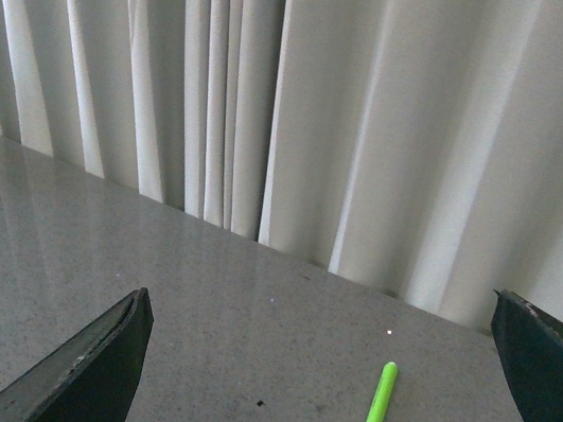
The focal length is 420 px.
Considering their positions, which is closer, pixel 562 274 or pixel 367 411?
pixel 367 411

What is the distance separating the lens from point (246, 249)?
28.83 inches

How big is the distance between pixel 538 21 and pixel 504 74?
0.058m

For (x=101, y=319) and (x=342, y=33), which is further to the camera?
(x=342, y=33)

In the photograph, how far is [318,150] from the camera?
0.667m

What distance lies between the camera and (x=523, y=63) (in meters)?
0.458

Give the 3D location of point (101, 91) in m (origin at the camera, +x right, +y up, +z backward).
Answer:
(-0.362, 0.239, -0.846)

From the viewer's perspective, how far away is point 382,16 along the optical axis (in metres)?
0.526

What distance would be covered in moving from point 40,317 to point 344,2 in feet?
1.846

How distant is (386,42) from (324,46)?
0.099 m

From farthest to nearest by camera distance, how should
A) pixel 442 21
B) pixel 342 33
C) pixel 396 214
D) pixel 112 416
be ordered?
pixel 396 214, pixel 342 33, pixel 442 21, pixel 112 416

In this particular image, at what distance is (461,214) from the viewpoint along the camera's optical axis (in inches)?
21.76

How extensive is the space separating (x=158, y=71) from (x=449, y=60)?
48.9 centimetres

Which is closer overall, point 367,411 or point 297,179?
point 367,411

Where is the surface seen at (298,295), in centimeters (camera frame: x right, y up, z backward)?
(2.5, -12.6, -63.0)

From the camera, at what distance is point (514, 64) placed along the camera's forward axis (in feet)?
1.517

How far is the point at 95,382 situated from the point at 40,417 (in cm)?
1.4

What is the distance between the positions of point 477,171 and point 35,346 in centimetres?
56.5

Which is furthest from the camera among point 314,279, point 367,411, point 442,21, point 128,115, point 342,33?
point 128,115

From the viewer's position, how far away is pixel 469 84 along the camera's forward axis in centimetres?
52.5

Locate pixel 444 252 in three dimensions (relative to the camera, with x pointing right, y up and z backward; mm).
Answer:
(228, -58, -588)

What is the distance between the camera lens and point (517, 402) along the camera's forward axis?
3.58 inches

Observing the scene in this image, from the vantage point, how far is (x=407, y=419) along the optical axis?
0.446m
